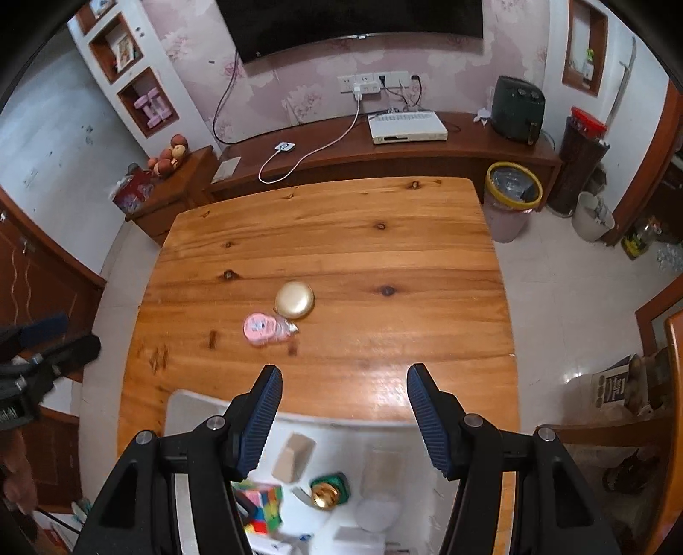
Work out how far the point at (x=337, y=431) is from the point at (x=449, y=121).
[a] 5.008 m
[b] 1.305 m
[c] 2.556 m
[d] 9.810 m
-> [b]
How far from the camera would you say the point at (x=315, y=108) is?
[a] 1.742 m
[b] 1.044 m
[c] 0.626 m
-> [b]
camera to the point at (x=449, y=121) distance pls
[a] 1.810 m
[b] 0.956 m
-> [b]
Distance of the point at (x=462, y=295) from the lens?
[a] 0.219 m
[b] 0.318 m
-> [b]
Distance of the point at (x=337, y=431) from the lens?
[a] 0.099 m
[b] 0.272 m
[c] 0.164 m
[d] 0.452 m
-> [b]
What's the as-the-crow-flies distance from the point at (x=315, y=108) to the point at (x=462, y=295)?
[a] 2.346 m
[b] 0.648 m
[c] 1.233 m
-> [c]
In this picture, how far from the camera is the point at (x=297, y=287)?
[a] 0.668 m
[b] 0.341 m
[c] 0.089 m
[d] 0.174 m
-> [b]
